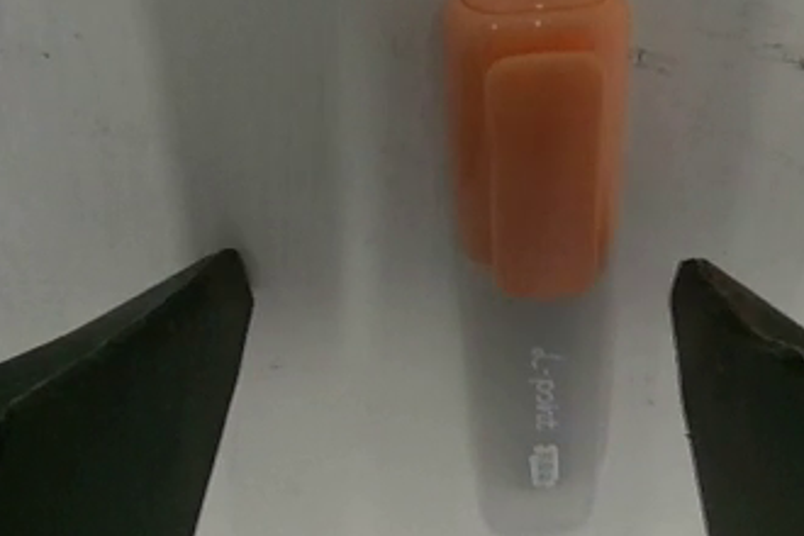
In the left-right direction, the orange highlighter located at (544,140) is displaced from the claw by 1.2 cm to the right.
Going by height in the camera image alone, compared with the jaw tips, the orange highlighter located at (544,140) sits higher.
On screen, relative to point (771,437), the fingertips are higher.
